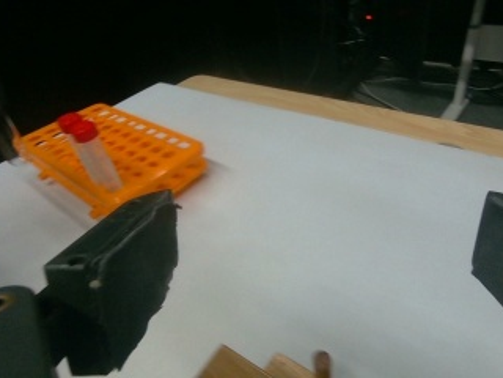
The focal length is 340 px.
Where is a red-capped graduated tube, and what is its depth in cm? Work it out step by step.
Pixel: (95, 159)
Endpoints: (77, 122), (111, 191)
Size in pixels = sqrt((111 - 77)**2 + (191 - 122)**2) = 77 px
Actual size ~ 7.4 cm
Depth = focal length * actual size / size in pixels = 340 * 7.4 / 77 = 32.7 cm
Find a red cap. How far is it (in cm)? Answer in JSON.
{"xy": [84, 129], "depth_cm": 28.9}
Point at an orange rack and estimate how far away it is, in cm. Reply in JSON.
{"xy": [154, 155], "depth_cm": 38.2}
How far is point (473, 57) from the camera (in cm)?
150.4
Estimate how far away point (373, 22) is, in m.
1.980
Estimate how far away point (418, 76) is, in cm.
164.5
